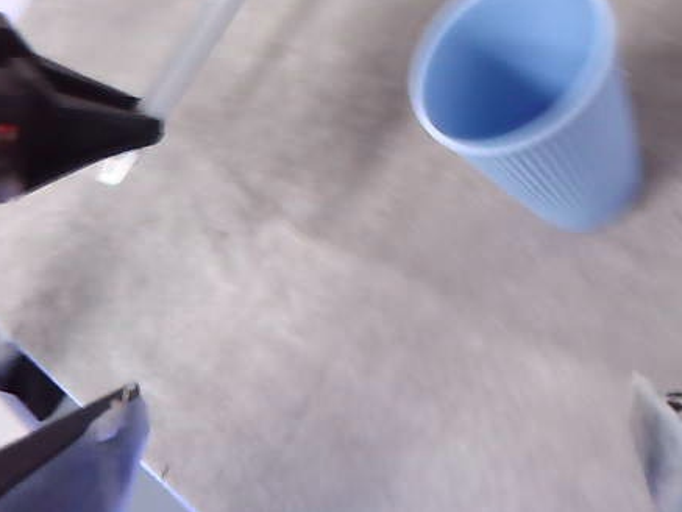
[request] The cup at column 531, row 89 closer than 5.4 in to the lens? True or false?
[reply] false
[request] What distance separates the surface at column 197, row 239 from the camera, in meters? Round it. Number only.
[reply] 0.51
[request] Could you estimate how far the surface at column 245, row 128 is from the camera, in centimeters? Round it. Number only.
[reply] 52
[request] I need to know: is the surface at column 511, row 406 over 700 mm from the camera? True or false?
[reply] false
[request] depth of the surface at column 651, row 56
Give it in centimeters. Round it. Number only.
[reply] 36
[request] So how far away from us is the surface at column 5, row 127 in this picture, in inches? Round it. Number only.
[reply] 13
